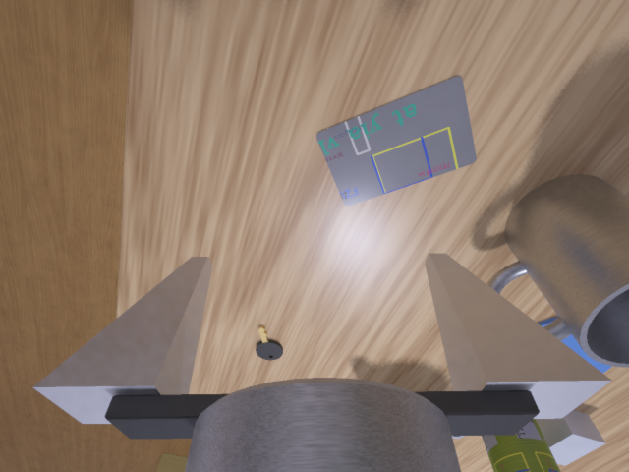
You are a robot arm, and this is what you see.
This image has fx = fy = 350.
Input: From the card at pixel (400, 143), how far is the mug at pixel (576, 261)?
A. 5.5 cm
B. 11.1 cm
C. 7.8 cm
Output: B. 11.1 cm
Input: what is distance of the card at pixel (400, 143) to the camera
A. 11.7 cm
B. 21.0 cm
Output: B. 21.0 cm
Input: how far the block at pixel (570, 437) from the key at pixel (268, 347)
A. 16.3 cm
B. 30.4 cm
Output: B. 30.4 cm
Input: Of the mug at pixel (576, 261) and the block at pixel (570, 437), which sits deeper in the scene?
A. the mug
B. the block
Output: B. the block
Input: Would you say the key at pixel (268, 347) lies more than 13 cm from where the camera is?
A. No
B. Yes
Output: B. Yes
Input: Looking at this photo, what's the depth of the point at (112, 437)?
A. 213.9 cm
B. 45.5 cm
C. 98.7 cm
D. 21.0 cm
Output: A. 213.9 cm
Input: How far is the point at (421, 34) from where the picture was taken?
A. 17.9 cm
B. 25.4 cm
Output: A. 17.9 cm
